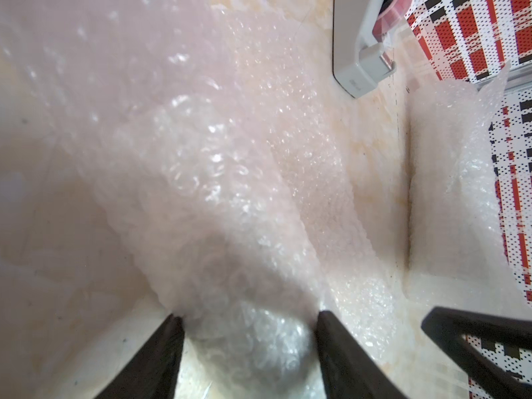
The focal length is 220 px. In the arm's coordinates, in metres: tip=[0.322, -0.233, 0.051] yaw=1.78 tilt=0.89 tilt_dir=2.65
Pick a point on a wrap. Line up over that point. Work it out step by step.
Wrap: at (254, 345)
Where the gripper would land: (248, 324)
Error right in the picture ≈ -0.006 m (measured in the arm's xy plane; from this camera angle, the point appears right of the landing spot)
Error up in the picture ≈ -0.003 m
Picture right, in the arm's axes = (cos(yaw), sin(yaw)) = (cos(1.78), sin(1.78)) = (-0.208, 0.978)
Picture up, in the arm's axes = (-sin(yaw), cos(yaw)) = (-0.978, -0.208)
Move = error right * picture right + error up * picture up = -0.006 * (-0.208, 0.978) + (-0.003) * (-0.978, -0.208) = (0.004, -0.005) m
Target = tip + move = (0.322, -0.233) + (0.004, -0.005) = (0.326, -0.238) m
Length of the move = sqrt(0.004^2 + (-0.005)^2) = 0.006 m
Already lined up (within 0.02 m)? 0.006 < 0.02, so yes
